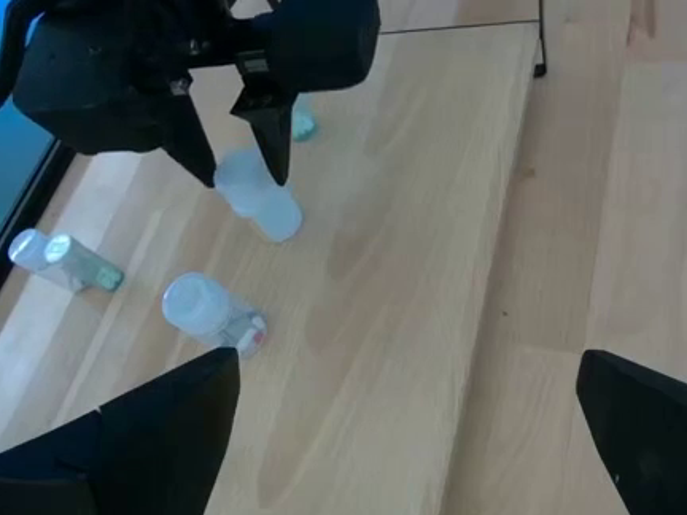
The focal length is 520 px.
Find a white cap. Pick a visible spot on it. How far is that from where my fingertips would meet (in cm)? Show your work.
Where the fingertips would meet: pixel (408, 382), depth ≈ 11.0 cm
White cap: pixel (194, 299), depth ≈ 27.9 cm
Ahead = object depth - fingertip depth = 27.9 - 11.0 = 16.9 cm
Right of the fingertips ≈ -10.0 cm
Down from the fingertips ≈ -1.5 cm
Distance = sqrt(ahead^2 + right^2 + down^2) = sqrt(16.9^2 + (-10.0)^2 + (-1.5)^2) = 19.7 cm
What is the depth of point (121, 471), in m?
0.065
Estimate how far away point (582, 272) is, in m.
0.324
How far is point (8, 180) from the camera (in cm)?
219.0
